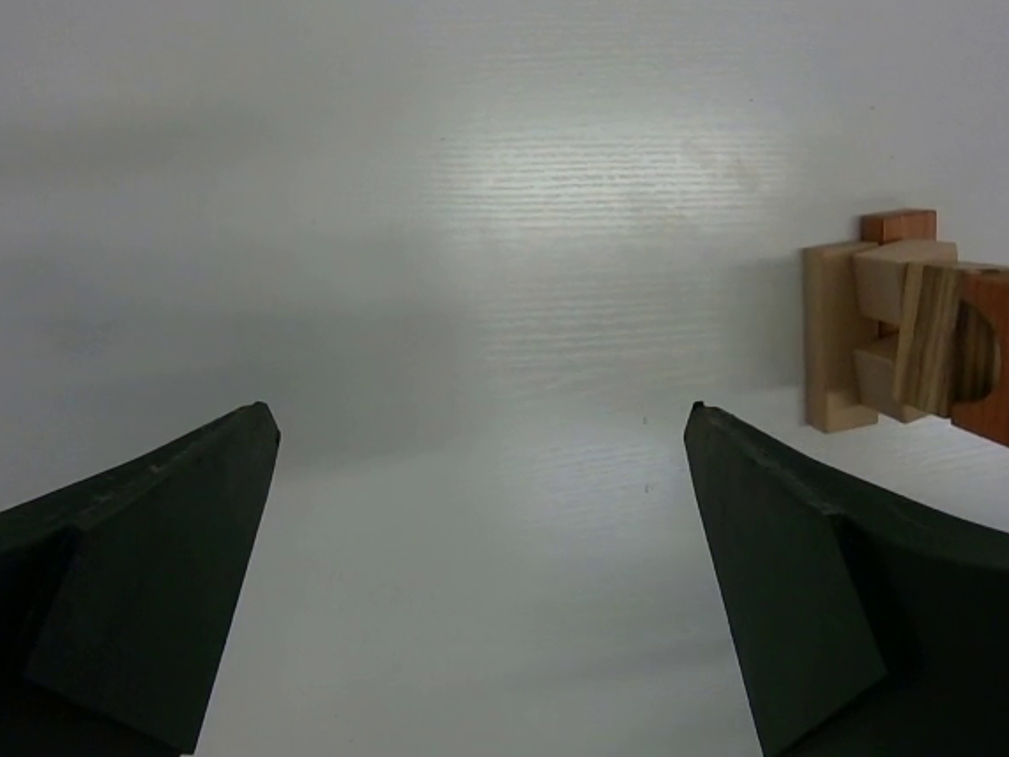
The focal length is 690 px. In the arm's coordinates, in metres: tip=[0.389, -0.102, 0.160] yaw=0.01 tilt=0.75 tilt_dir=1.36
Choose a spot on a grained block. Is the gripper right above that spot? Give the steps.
Grained block: pixel (838, 328)
Where the gripper would land: (419, 327)
Offset right in the picture ≈ 0.193 m
Offset up in the picture ≈ -0.006 m
Picture right, in the arm's axes = (cos(yaw), sin(yaw)) = (cos(0.01), sin(0.01)) = (1.000, 0.010)
Picture up, in the arm's axes = (-sin(yaw), cos(yaw)) = (-0.010, 1.000)
Move = offset right · picture right + offset up · picture up = 0.193 · (1.000, 0.010) + (-0.006) · (-0.010, 1.000) = (0.193, -0.004) m
Target = tip + move = (0.389, -0.102) + (0.193, -0.004) = (0.582, -0.106) m
Distance to move = √(0.193² + (-0.004)²) = 0.193 m
Lined up (within 0.02 m)? 0.193 ≥ 0.02, so no
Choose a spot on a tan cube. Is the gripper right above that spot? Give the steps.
Tan cube: pixel (880, 269)
Where the gripper would land: (419, 327)
Offset right in the picture ≈ 0.197 m
Offset up in the picture ≈ 0.022 m
Picture right, in the arm's axes = (cos(yaw), sin(yaw)) = (cos(0.01), sin(0.01)) = (1.000, 0.010)
Picture up, in the arm's axes = (-sin(yaw), cos(yaw)) = (-0.010, 1.000)
Move = offset right · picture right + offset up · picture up = 0.197 · (1.000, 0.010) + 0.022 · (-0.010, 1.000) = (0.197, 0.024) m
Target = tip + move = (0.389, -0.102) + (0.197, 0.024) = (0.586, -0.078) m
Distance to move = √(0.197² + 0.024²) = 0.198 m
Lined up (within 0.02 m)? 0.198 ≥ 0.02, so no
